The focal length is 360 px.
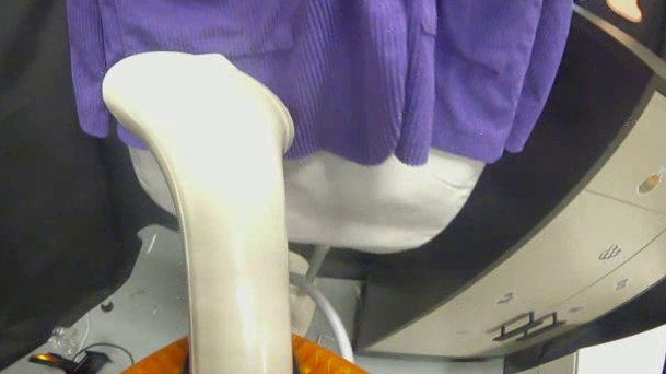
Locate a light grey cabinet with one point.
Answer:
[610,240]

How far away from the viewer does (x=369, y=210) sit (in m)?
0.320

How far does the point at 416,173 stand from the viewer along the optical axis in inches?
11.51

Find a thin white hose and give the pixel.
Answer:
(331,316)

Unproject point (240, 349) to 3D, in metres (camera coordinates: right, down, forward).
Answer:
(-0.024, 0.053, 0.090)

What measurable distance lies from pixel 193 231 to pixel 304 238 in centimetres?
25.7

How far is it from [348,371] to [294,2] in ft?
0.738

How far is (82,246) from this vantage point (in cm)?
86.2

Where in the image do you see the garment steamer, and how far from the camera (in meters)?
[230,240], 0.106 meters

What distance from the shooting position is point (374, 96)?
20.7cm

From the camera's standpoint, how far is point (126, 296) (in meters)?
1.051

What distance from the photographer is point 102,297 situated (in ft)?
3.302

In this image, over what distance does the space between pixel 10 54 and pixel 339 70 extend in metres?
0.704

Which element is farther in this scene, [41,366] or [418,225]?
[41,366]

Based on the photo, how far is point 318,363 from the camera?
0.361 feet

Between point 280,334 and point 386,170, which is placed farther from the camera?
point 386,170

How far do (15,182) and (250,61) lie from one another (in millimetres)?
754

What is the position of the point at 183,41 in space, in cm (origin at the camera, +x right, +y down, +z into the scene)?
(-9.9, -12.0, 21.7)

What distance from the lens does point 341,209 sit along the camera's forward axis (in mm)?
323

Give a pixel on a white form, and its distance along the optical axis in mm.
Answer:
[392,200], 309 mm

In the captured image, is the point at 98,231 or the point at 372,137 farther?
the point at 98,231
